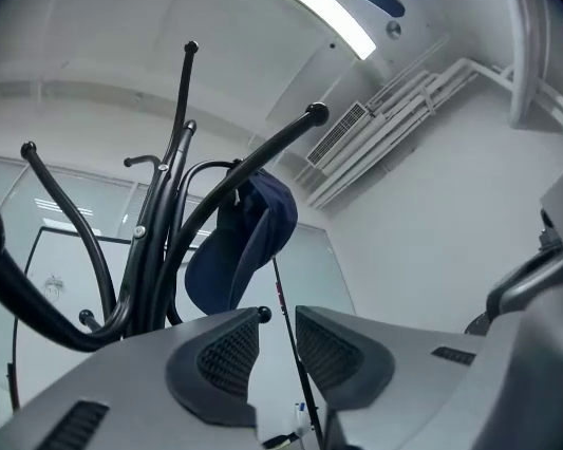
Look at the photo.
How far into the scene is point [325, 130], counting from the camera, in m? That's 2.09 m.
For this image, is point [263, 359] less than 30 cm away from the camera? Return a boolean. False
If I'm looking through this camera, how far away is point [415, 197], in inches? The depth is 61 in.
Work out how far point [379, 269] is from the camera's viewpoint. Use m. Point [379, 269] sits about 1.74 m away.
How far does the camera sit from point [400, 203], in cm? Looks like 169 cm.
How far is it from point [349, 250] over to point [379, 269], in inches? 20 in
